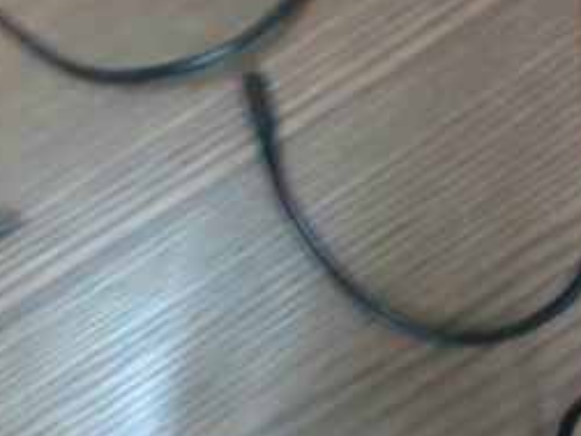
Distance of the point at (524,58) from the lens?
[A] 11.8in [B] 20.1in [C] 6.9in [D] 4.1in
[A]
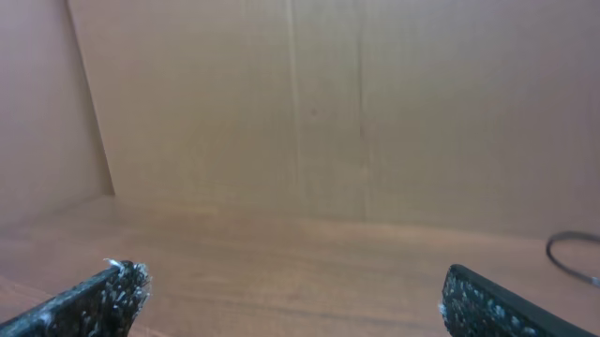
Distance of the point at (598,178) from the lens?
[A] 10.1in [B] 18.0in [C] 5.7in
[B]
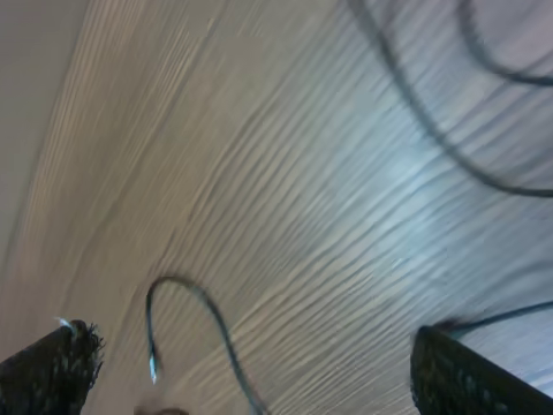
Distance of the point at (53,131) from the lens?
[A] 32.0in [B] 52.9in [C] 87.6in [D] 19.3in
[D]
